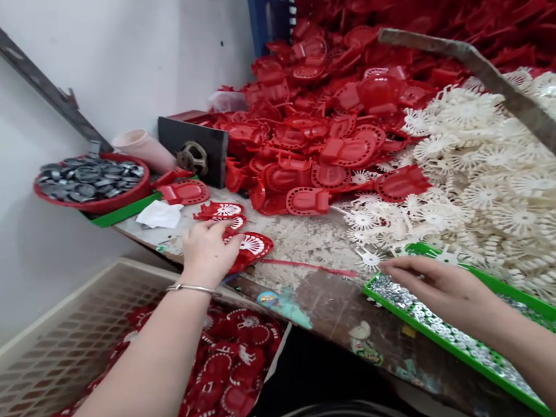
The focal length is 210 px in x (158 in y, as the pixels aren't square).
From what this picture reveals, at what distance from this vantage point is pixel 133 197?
472 millimetres

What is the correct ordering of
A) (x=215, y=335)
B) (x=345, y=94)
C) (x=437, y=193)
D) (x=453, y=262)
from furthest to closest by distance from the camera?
(x=215, y=335)
(x=345, y=94)
(x=437, y=193)
(x=453, y=262)

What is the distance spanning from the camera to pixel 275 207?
476 millimetres

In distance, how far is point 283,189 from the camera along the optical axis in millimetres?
478

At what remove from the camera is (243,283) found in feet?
1.128

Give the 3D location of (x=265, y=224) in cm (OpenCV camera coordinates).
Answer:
(-2.5, 4.5, 44.9)

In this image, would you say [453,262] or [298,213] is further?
[298,213]

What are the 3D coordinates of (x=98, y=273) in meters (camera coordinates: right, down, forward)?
(-0.573, 0.280, 0.732)

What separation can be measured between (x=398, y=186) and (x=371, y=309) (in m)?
0.289

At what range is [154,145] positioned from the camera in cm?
51.8

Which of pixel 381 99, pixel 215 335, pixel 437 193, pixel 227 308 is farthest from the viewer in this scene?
pixel 227 308

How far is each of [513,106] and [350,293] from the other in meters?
0.483

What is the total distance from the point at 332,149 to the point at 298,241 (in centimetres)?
24.7

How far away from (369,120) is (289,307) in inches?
19.21

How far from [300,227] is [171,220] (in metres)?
0.276

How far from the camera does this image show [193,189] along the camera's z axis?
21.39 inches

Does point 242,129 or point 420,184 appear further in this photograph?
point 242,129

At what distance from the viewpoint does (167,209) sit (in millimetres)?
485

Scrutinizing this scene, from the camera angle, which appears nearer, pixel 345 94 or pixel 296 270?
pixel 296 270

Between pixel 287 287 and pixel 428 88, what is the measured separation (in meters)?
0.586

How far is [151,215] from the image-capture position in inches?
18.50

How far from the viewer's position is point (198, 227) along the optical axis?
347 millimetres

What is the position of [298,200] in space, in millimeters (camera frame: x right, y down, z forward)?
(44, -21, 437)
